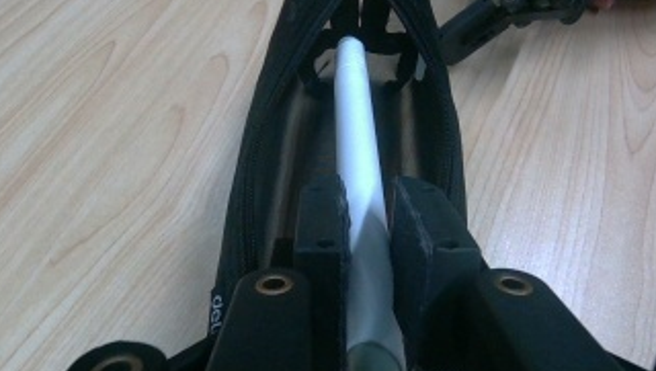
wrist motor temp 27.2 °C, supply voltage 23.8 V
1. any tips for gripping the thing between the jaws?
Close the jaws gently and lift it clear of the zipper edges so it doesn't snag.
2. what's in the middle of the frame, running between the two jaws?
It's a slim white pen-like stick.
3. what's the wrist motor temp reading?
27.2 °C
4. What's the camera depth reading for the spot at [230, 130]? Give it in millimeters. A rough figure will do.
around 229 millimetres
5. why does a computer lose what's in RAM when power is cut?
Normal RAM is volatile, so it needs constant power to hold its data.
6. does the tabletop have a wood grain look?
Yes, it does.
